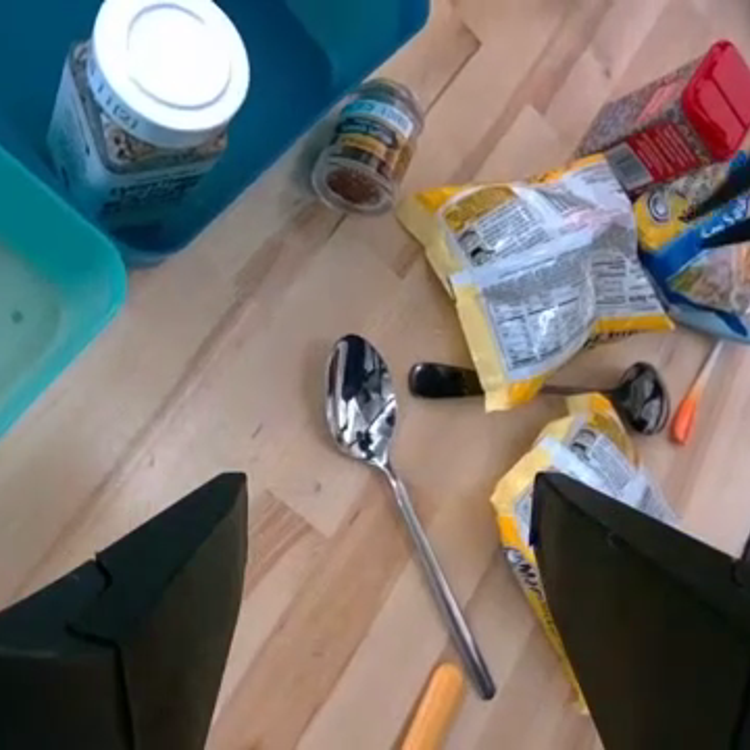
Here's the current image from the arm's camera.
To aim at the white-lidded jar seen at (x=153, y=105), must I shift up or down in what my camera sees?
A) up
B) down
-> A
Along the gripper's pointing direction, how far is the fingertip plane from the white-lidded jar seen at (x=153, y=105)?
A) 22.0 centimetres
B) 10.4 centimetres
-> B
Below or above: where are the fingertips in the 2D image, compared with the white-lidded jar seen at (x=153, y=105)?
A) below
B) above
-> A
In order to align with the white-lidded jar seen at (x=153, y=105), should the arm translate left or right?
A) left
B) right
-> A
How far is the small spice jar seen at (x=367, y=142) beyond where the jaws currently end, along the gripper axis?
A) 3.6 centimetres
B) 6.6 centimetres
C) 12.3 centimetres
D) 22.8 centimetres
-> D
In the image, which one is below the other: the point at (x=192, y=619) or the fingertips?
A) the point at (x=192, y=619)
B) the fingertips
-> A
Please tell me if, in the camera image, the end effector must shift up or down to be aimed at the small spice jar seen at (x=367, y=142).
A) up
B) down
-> A
